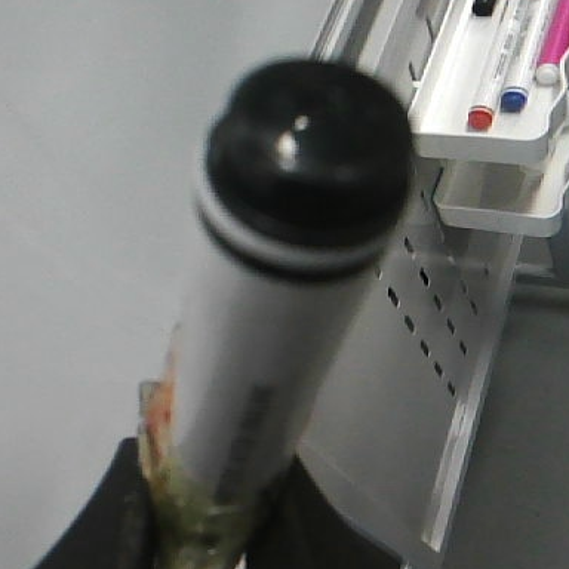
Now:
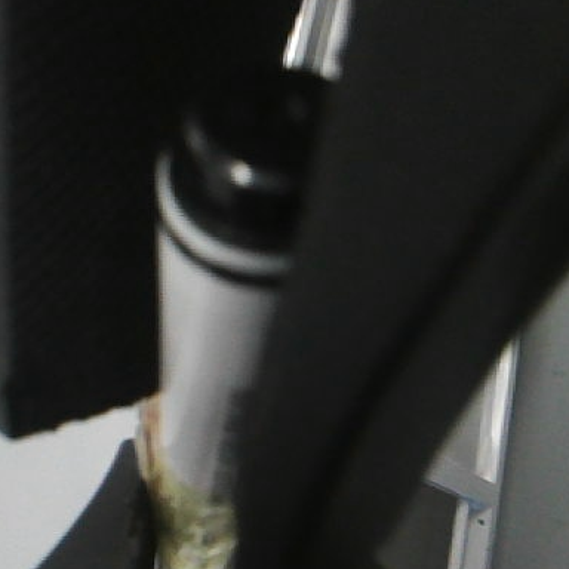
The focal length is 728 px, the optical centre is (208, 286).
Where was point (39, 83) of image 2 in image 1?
moved
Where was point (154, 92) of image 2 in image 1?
moved
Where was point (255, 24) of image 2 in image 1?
moved
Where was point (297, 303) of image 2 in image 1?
moved
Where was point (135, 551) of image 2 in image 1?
on the gripper
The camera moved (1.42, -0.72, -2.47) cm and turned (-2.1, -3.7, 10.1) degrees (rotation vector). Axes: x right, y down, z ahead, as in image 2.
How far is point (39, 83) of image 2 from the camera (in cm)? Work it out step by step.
Same point in image 1: it moved, so can't triangulate
Estimated depth ≈ 4.9 cm
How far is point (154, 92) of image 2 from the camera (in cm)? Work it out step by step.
Same point in image 1: it moved, so can't triangulate
Estimated depth ≈ 5.5 cm
